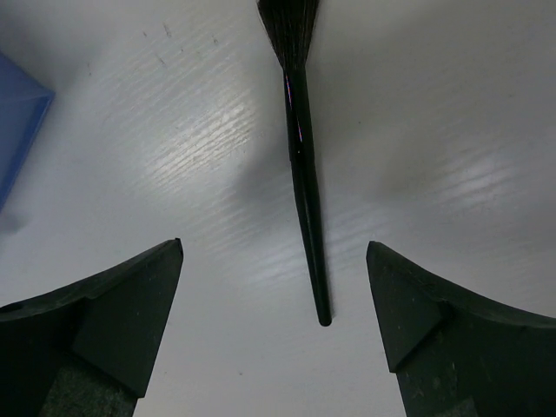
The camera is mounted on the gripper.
how far to the brush from the fingertips
Use centimeters. Roughly is fine.
9 centimetres
